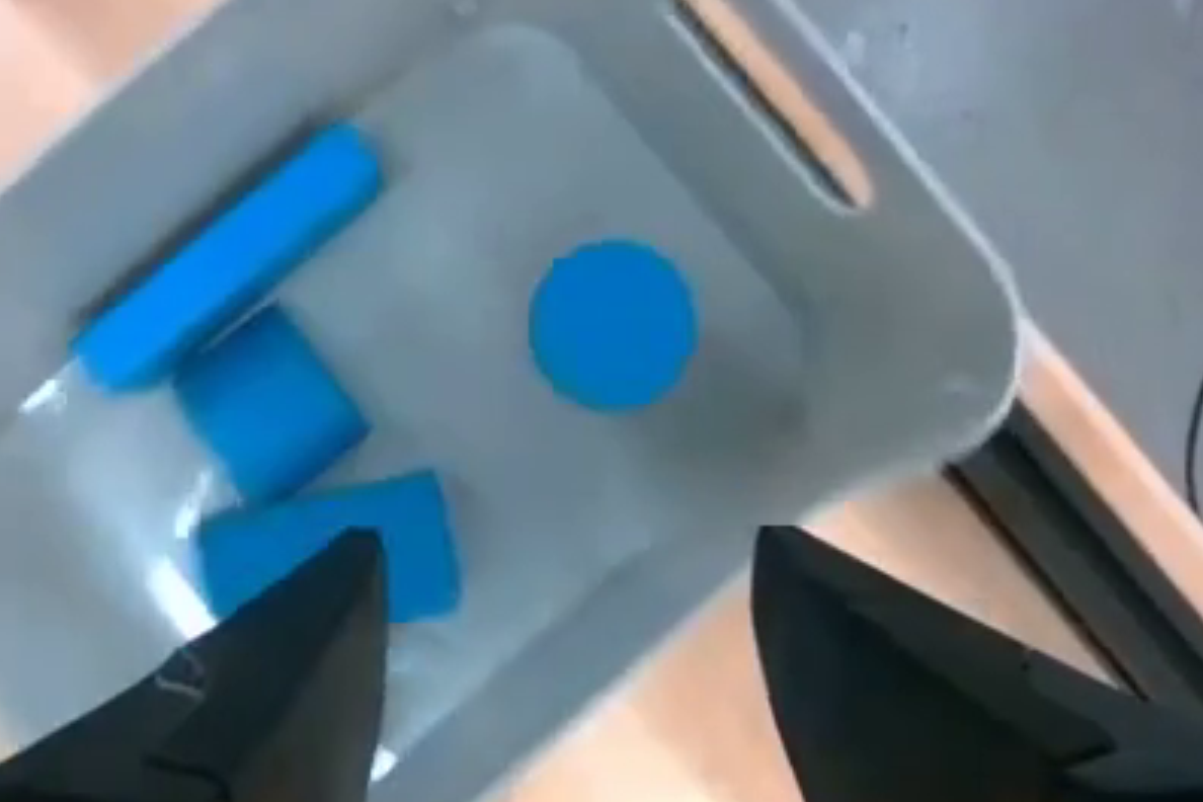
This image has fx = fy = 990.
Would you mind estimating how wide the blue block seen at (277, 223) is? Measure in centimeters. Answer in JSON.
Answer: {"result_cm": 1.7}
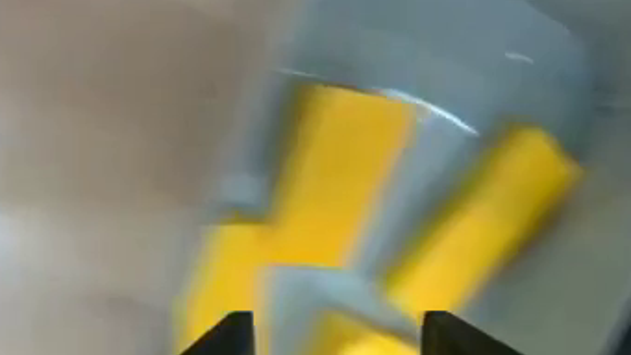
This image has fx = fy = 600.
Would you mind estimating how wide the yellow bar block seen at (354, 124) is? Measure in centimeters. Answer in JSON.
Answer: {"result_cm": 3.2}
